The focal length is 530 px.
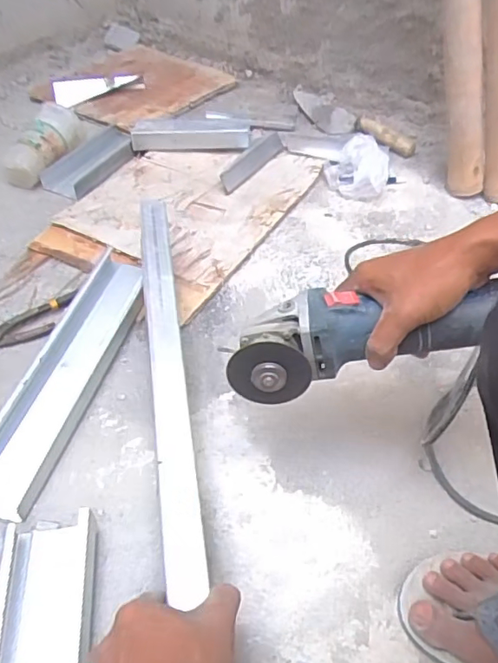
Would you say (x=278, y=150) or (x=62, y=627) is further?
(x=278, y=150)

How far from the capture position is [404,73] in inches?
42.57

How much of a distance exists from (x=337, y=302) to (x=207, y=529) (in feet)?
0.889

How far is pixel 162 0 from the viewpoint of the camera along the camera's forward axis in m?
1.335

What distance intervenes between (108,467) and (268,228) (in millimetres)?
459

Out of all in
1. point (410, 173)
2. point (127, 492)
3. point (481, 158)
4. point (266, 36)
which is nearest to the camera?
point (127, 492)

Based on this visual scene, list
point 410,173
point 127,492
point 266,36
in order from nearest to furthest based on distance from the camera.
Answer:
point 127,492, point 410,173, point 266,36

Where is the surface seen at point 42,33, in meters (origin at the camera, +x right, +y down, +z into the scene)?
(-0.487, -0.703, 1.290)

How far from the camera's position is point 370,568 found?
511 mm

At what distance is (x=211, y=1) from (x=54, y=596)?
4.153 ft

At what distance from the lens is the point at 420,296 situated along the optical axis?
0.412 metres

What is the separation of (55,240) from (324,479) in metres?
0.561

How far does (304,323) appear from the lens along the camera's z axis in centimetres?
44.7

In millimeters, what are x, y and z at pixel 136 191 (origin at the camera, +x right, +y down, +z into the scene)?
(-192, -240, 928)

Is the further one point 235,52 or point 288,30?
point 235,52

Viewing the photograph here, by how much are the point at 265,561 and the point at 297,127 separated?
2.777ft

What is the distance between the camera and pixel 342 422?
624 millimetres

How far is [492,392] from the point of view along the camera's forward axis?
23.1 centimetres

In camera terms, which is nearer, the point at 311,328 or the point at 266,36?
the point at 311,328

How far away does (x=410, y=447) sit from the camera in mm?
597

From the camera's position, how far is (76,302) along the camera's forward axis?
0.732 metres

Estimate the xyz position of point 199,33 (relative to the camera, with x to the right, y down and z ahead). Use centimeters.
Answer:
(-11.9, -72.0, 130.6)

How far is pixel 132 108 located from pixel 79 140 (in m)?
0.165
